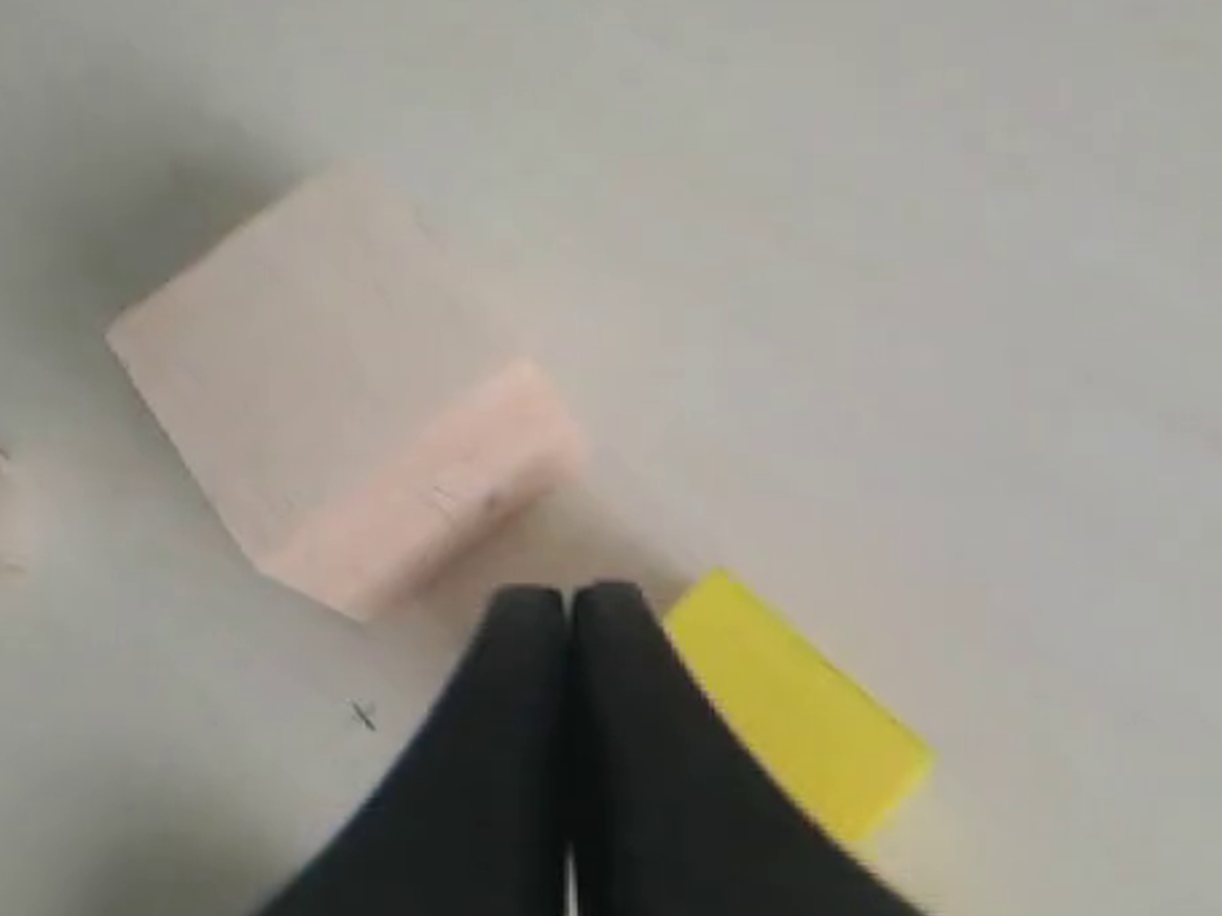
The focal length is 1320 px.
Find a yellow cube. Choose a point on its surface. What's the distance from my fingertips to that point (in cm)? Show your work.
Where the fingertips would meet: pixel (571, 688), depth ≈ 12.0 cm
Yellow cube: pixel (828, 742), depth ≈ 27.4 cm
Ahead = object depth − fingertip depth = 27.4 − 12.0 = 15.4 cm
Right of the fingertips ≈ 5.5 cm
Down from the fingertips ≈ 5.4 cm
Distance = √(ahead² + right² + down²) = √(15.4² + 5.5² + 5.4²) = 17.2 cm
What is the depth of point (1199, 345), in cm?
34.9
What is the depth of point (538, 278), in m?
0.404
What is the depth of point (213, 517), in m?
0.397
